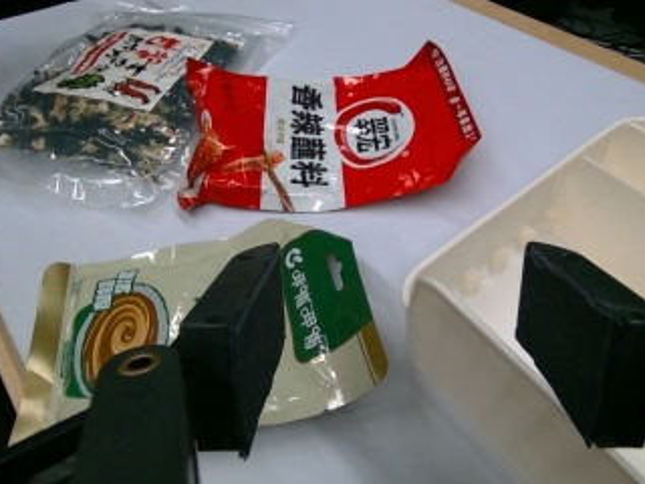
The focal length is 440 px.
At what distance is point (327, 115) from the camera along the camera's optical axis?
0.364 metres

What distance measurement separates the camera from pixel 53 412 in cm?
21.5

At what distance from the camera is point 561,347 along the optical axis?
3.07 inches

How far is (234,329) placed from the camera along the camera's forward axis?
0.069m

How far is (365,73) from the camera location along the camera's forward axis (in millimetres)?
404

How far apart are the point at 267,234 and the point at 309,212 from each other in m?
0.039

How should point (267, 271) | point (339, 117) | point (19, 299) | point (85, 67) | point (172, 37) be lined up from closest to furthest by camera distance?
1. point (267, 271)
2. point (19, 299)
3. point (339, 117)
4. point (85, 67)
5. point (172, 37)

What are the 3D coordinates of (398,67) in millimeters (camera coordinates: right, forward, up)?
(72, 408, 165)

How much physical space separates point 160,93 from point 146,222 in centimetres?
12.2

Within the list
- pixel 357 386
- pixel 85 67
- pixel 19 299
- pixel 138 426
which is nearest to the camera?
pixel 138 426

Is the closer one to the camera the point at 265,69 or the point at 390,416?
the point at 390,416

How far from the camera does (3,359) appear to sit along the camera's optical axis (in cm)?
25.5

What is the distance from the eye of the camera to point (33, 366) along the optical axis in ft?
0.755

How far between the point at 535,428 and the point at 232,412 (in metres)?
0.121

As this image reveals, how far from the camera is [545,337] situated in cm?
8.3

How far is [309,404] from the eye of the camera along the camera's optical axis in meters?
0.202

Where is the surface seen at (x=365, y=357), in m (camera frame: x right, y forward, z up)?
(0.020, 0.196, -0.052)

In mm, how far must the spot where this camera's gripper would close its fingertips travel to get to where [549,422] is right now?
78

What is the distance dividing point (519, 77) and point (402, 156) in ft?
0.572

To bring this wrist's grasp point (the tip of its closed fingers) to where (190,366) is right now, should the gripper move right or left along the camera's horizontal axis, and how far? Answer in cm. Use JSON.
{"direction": "left", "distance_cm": 4.0}

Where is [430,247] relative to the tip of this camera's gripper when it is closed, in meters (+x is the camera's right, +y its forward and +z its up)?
(0.050, 0.165, 0.003)

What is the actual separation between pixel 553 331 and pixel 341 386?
13.4 cm

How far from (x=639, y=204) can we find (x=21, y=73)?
0.507 meters

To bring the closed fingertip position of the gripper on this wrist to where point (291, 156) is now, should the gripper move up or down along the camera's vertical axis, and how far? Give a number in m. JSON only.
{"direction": "up", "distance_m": 0.071}

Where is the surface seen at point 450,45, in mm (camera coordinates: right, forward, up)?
(130, 432, 199)

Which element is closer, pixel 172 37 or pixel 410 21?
pixel 172 37
